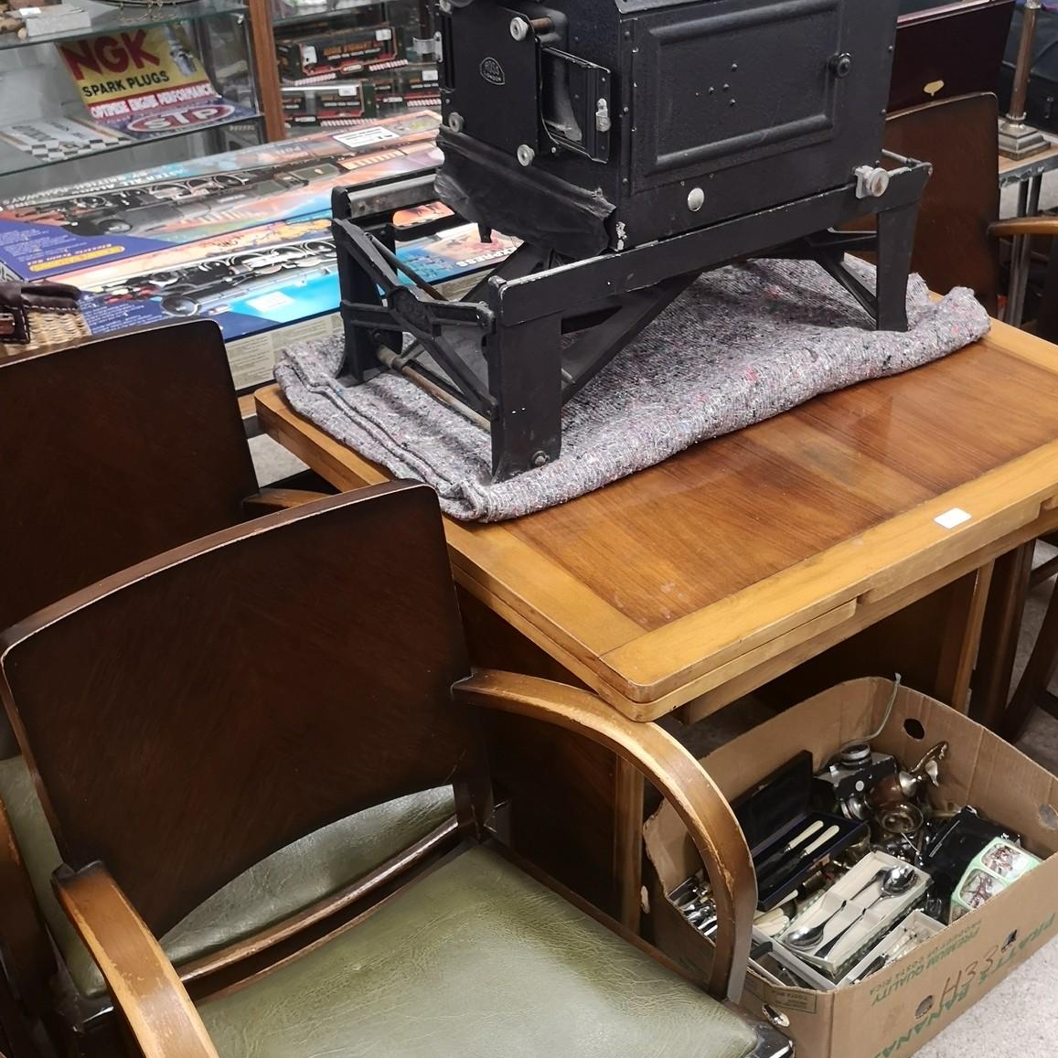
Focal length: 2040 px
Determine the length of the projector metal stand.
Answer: ~0.55 m
